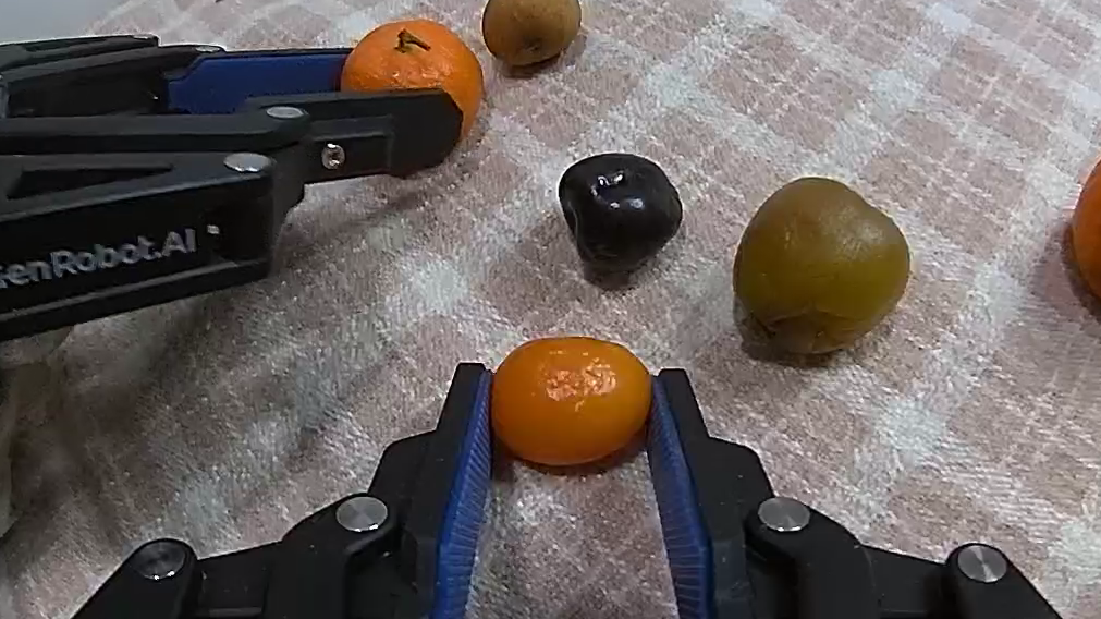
Length of the straight line joining the large orange located at <415, 52> and the dark fruit located at <621, 205>?
0.066 m
In this picture, how far from the camera is the smaller mandarin located at <566, 397>?
0.109 m
Jaw opening for the dark fruit located at <621, 205>?
0.023 m
Pick the nearer of the dark fruit located at <621, 205> and the large orange located at <415, 52>.
the dark fruit
